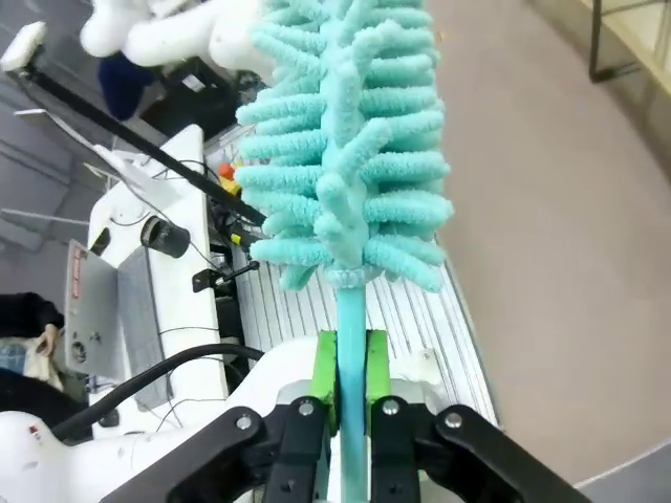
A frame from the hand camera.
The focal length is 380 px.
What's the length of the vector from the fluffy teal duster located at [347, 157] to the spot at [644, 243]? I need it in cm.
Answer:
about 57.3 centimetres
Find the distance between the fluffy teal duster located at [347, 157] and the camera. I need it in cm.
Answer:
about 9.7 centimetres
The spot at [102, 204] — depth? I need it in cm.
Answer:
about 119.9 centimetres
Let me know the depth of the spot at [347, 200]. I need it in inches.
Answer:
about 3.9 inches
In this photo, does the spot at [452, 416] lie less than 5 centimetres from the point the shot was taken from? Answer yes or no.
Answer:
no
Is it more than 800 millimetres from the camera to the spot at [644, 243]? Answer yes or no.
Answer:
no
